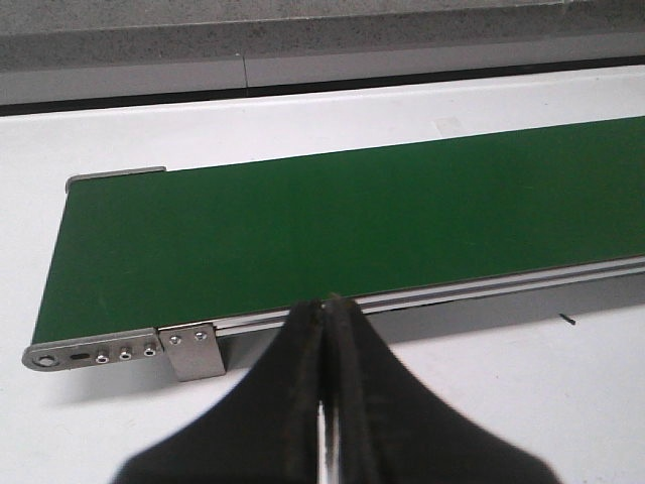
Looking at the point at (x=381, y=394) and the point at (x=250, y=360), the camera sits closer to the point at (x=381, y=394).
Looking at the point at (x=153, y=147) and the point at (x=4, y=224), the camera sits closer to the point at (x=4, y=224).
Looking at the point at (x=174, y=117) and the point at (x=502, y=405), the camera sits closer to the point at (x=502, y=405).
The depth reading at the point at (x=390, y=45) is 58.9 cm.
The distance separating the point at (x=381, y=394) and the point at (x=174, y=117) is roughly 55.7 cm.
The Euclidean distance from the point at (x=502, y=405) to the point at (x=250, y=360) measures 18.6 cm.
